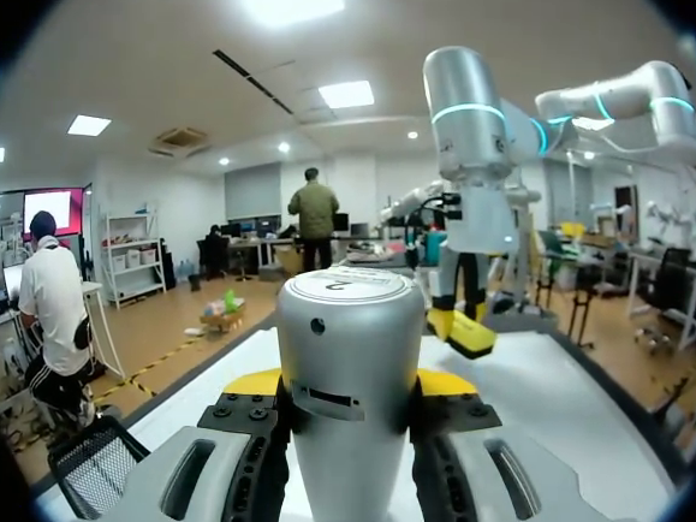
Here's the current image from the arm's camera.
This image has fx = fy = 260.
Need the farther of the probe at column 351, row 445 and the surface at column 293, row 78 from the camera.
surface at column 293, row 78
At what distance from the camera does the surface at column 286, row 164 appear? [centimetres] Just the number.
517.8
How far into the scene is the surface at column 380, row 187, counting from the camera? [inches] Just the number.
192.9
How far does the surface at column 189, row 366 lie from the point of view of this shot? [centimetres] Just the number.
160.7
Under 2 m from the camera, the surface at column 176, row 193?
No
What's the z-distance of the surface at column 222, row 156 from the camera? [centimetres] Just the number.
435.0
